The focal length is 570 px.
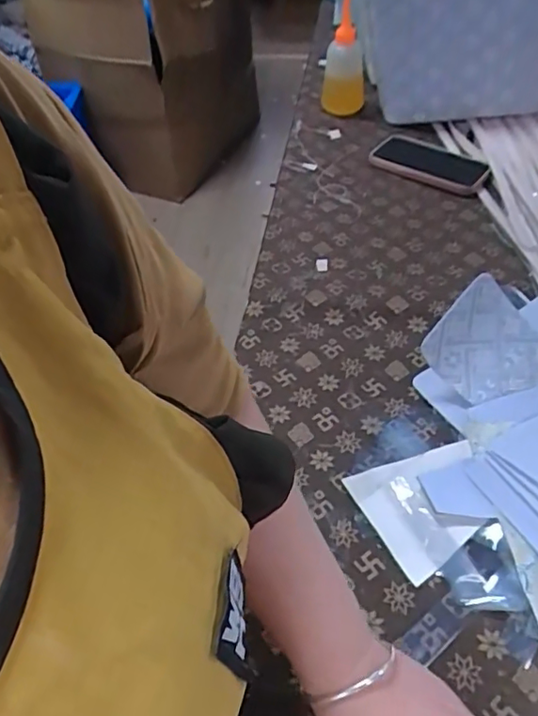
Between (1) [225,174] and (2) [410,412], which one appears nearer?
(2) [410,412]

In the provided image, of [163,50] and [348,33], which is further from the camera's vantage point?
[163,50]

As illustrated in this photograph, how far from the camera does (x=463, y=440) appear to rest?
1.779 feet

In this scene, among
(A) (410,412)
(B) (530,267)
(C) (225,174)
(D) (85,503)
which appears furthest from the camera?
(C) (225,174)

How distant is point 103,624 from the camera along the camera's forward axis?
161mm

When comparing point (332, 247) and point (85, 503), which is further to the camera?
point (332, 247)

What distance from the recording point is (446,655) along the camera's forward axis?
0.433 m

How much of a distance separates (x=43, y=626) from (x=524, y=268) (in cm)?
65.9

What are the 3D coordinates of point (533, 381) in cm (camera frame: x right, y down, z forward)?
(26.2, 2.4, 56.5)

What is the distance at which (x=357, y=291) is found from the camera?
668 millimetres

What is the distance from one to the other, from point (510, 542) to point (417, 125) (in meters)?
0.641

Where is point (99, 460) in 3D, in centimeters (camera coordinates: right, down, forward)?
(-5.3, 3.2, 17.7)

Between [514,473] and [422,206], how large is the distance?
41.7cm

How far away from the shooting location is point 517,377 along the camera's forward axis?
1.872 feet

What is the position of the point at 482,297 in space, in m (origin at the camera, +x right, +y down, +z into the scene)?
(0.213, -0.061, 0.570)

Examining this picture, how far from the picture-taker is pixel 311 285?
26.80 inches

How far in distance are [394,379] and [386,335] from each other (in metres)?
0.060

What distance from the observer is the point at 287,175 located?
0.831 metres

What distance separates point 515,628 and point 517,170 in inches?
24.73

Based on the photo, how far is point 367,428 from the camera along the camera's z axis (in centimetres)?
56.4

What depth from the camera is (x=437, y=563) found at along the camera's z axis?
1.554 ft

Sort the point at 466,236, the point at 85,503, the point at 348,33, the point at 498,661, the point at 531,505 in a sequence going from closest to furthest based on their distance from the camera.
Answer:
the point at 85,503
the point at 498,661
the point at 531,505
the point at 466,236
the point at 348,33

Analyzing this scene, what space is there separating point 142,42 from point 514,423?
1.467 m
